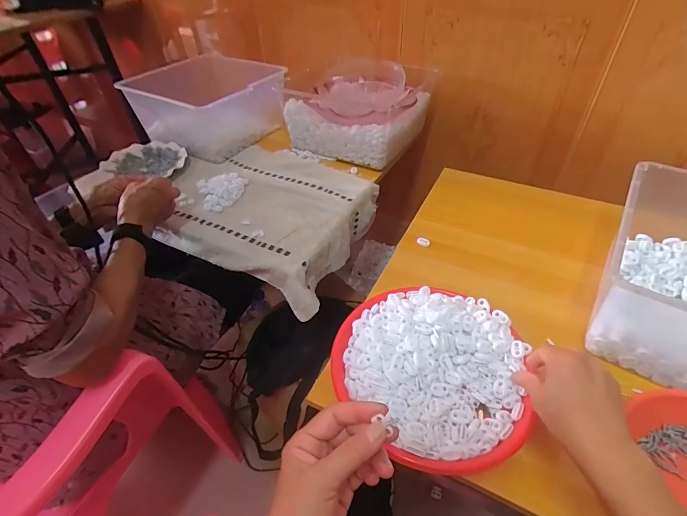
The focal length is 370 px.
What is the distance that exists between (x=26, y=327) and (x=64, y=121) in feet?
5.408

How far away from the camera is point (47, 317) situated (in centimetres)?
36.1

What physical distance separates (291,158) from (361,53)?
1.124 feet

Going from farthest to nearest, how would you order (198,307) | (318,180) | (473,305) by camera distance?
(318,180) → (198,307) → (473,305)

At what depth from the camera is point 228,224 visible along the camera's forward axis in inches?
26.70

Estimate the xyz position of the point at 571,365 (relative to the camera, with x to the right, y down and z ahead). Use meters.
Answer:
(0.211, 0.100, 0.346)

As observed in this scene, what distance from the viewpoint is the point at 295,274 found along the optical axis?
1.966 ft

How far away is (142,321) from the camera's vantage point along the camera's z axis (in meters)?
0.575

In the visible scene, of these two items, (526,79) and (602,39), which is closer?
(602,39)

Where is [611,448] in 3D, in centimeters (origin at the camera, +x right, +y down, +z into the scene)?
(20.3, 14.4, 28.3)

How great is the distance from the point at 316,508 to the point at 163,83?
2.995ft

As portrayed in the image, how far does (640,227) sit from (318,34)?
83.0 cm

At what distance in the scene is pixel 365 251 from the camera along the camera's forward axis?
125.2 cm

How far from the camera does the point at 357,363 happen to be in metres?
0.453

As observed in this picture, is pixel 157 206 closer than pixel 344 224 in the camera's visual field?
Yes

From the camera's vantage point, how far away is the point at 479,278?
0.599m

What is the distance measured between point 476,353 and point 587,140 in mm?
642

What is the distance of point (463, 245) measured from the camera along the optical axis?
0.647m

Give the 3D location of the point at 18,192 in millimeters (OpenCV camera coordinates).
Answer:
(-307, -62, 353)

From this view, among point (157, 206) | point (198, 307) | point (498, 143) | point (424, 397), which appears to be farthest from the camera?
point (498, 143)

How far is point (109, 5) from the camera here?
0.974 meters

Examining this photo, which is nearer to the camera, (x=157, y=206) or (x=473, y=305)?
(x=473, y=305)

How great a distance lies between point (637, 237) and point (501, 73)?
0.456 m
